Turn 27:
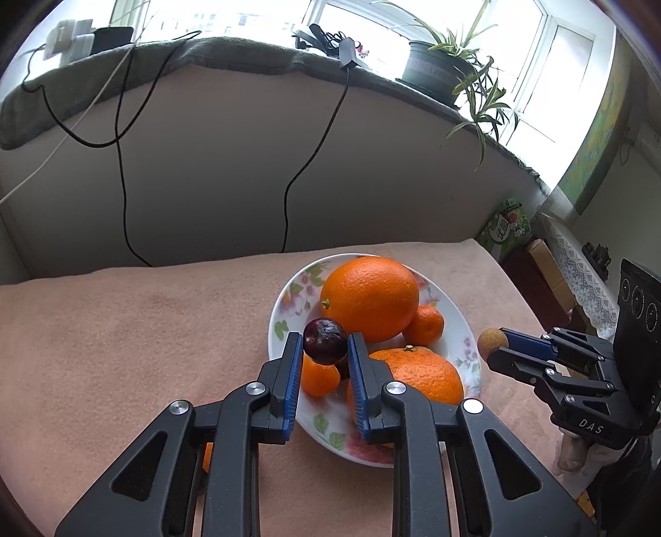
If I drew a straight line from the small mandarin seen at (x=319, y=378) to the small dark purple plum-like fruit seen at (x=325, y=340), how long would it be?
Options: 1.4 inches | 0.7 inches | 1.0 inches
1.4 inches

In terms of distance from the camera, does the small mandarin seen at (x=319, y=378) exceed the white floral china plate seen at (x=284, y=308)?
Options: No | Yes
No

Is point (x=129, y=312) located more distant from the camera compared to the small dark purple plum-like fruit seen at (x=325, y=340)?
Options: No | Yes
Yes

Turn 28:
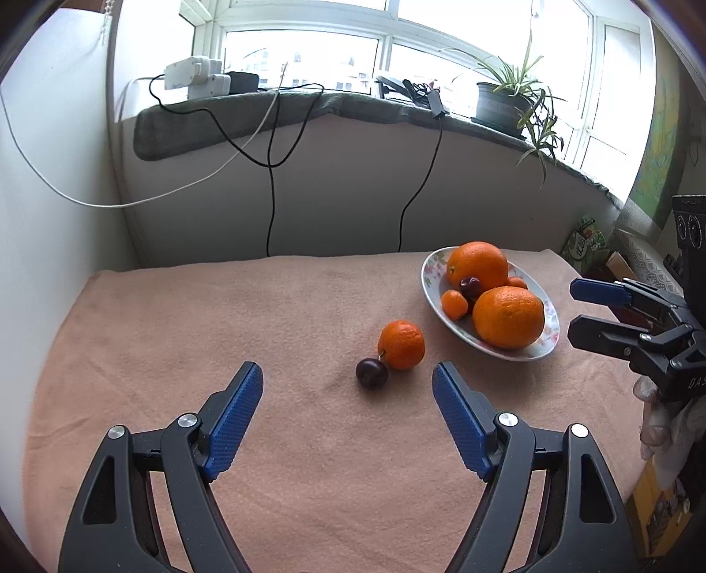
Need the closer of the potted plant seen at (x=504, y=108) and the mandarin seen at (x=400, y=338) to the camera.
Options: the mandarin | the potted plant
the mandarin

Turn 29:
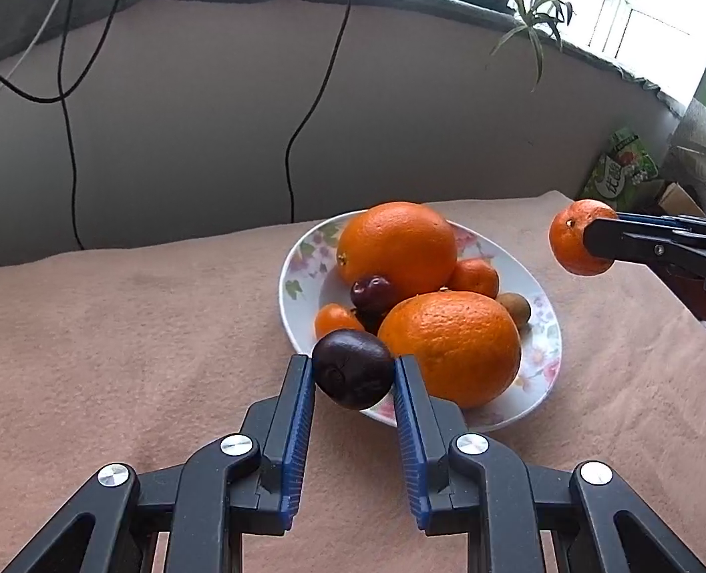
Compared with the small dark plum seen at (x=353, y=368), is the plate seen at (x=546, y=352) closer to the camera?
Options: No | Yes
No

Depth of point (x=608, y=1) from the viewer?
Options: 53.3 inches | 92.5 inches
53.3 inches

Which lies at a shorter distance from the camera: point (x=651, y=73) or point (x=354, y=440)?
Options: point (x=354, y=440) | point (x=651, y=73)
point (x=354, y=440)

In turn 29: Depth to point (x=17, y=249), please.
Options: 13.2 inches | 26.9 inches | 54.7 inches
13.2 inches

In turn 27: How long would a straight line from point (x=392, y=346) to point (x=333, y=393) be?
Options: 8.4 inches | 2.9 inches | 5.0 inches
2.9 inches

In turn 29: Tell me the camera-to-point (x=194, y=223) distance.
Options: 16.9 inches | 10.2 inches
16.9 inches

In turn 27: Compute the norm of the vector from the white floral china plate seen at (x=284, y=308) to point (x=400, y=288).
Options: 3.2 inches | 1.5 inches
3.2 inches

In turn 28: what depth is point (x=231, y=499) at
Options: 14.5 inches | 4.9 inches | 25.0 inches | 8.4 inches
4.9 inches

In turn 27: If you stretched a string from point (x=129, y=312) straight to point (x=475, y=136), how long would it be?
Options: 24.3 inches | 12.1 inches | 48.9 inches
24.3 inches

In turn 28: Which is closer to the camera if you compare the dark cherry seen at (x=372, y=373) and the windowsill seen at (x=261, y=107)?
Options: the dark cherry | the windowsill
the dark cherry

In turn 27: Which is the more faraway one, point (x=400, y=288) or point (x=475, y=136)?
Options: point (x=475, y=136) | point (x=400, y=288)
point (x=475, y=136)

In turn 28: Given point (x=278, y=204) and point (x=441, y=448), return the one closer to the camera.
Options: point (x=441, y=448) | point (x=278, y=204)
point (x=441, y=448)

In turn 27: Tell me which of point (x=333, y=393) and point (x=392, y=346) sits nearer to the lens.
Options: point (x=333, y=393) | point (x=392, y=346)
point (x=333, y=393)

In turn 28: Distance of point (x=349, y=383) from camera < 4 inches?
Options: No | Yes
No

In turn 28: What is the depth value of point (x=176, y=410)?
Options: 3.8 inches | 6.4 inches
6.4 inches

